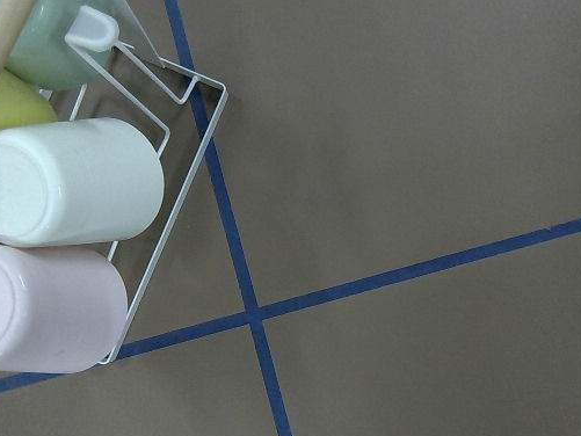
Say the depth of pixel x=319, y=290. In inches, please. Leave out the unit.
16.1

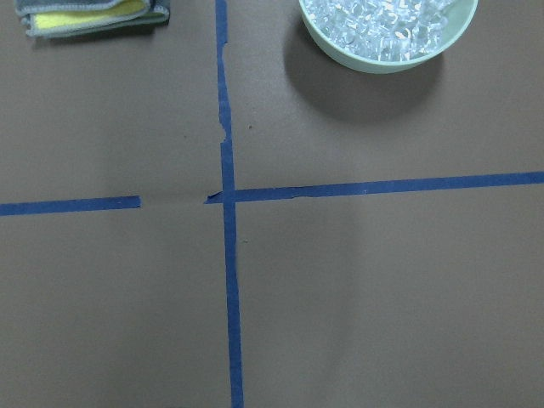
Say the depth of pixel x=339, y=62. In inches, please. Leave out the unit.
12.1

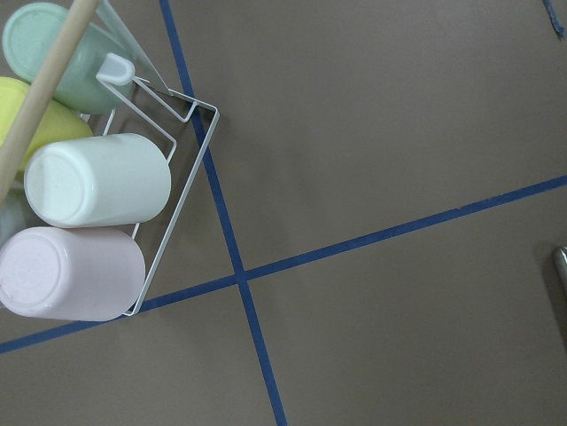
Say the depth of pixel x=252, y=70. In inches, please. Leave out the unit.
17.5

